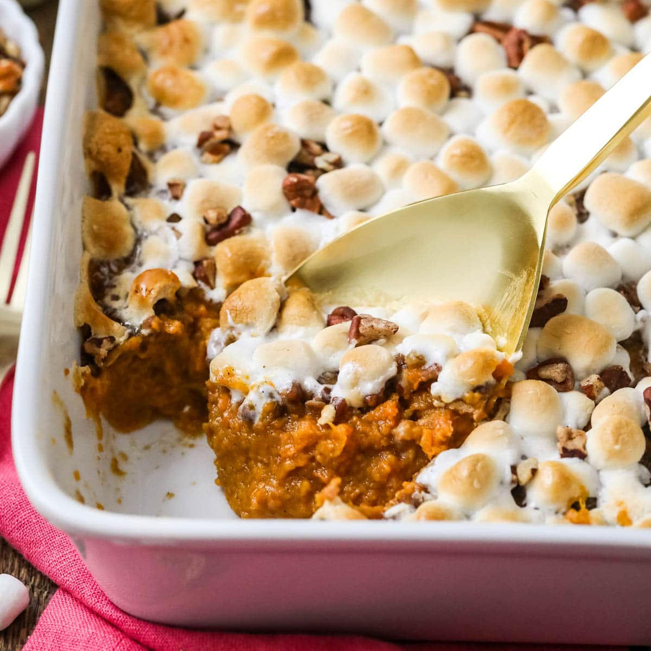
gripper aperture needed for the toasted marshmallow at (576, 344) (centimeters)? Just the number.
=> 1.8
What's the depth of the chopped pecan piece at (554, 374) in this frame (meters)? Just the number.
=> 0.319
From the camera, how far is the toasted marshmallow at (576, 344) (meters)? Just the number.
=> 0.323
